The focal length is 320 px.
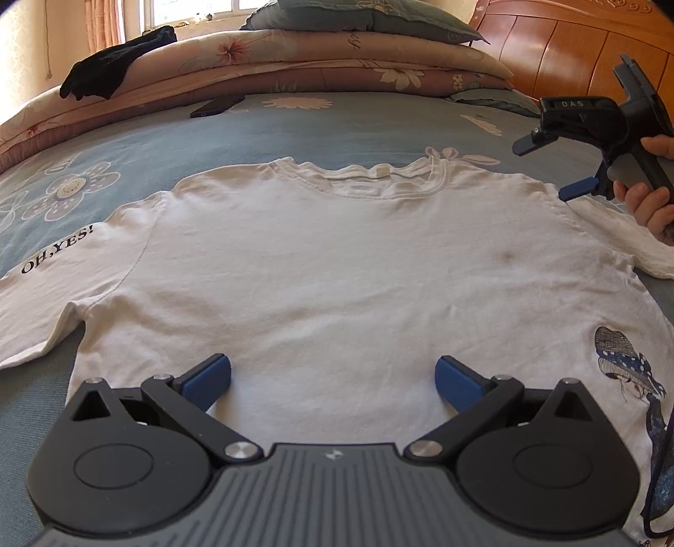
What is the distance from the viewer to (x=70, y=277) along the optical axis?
0.591ft

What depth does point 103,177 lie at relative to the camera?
328 mm

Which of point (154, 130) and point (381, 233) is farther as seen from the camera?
point (154, 130)

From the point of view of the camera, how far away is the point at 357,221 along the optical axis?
0.809ft

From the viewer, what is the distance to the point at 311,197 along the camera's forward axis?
0.272m

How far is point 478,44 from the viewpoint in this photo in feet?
3.560

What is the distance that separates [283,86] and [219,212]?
0.661 metres

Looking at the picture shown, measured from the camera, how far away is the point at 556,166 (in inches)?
16.57

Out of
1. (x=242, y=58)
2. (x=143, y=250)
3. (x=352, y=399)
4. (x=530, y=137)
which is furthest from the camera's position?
(x=242, y=58)

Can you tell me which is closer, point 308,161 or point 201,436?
point 201,436

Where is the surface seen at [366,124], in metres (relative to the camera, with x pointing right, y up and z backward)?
(0.054, 0.261, -0.468)

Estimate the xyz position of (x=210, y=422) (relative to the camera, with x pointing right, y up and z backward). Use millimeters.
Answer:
(-31, -35, -70)

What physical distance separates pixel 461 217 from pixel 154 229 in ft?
0.861

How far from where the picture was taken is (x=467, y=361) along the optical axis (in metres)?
0.153

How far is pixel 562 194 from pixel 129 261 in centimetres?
44.8

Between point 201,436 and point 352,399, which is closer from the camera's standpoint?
point 201,436

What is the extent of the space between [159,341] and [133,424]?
0.102 meters

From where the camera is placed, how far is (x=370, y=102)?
2.079 feet

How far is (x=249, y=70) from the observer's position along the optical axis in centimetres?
66.0

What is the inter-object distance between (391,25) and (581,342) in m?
0.920

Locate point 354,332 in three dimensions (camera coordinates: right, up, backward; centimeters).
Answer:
(1.1, -2.6, -16.6)

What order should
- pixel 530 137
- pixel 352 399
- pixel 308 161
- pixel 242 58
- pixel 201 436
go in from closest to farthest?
pixel 201 436 → pixel 352 399 → pixel 530 137 → pixel 308 161 → pixel 242 58

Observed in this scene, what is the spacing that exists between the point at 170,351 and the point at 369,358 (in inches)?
4.11
